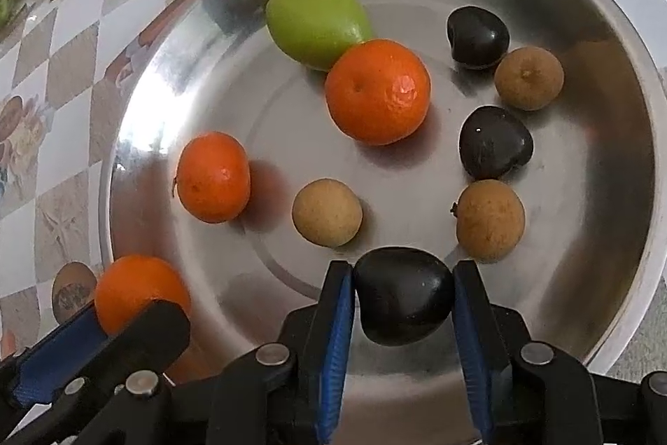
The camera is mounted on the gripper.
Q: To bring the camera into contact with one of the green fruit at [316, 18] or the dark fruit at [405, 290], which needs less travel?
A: the dark fruit
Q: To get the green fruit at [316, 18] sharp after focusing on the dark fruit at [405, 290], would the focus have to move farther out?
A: yes
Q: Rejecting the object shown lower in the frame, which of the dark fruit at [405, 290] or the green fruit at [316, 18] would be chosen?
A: the green fruit
